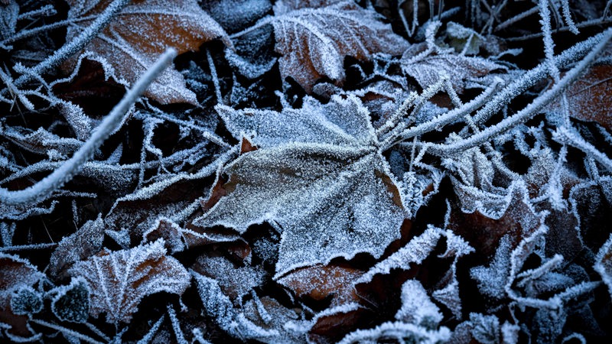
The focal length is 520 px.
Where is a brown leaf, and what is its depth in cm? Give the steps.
Location: (129, 278)
Edges: (89, 287), (183, 267)
Size in pixels = √((183 - 89)² + (287 - 267)²) = 96 px
Actual size ≈ 4.3 cm
Distance from the camera = focal length × actual size / size in pixels = 520 × 4.3 / 96 = 23.3 cm
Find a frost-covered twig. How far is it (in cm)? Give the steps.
Location: (535, 77)
Edges: (473, 118), (608, 31)
Size in pixels = √((608 - 473)² + (118 - 31)²) = 161 px
Actual size ≈ 8.0 cm
Distance from the camera = focal length × actual size / size in pixels = 520 × 8.0 / 161 = 25.8 cm
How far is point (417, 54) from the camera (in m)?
0.304
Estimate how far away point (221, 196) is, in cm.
24.4
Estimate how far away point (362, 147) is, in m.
0.251
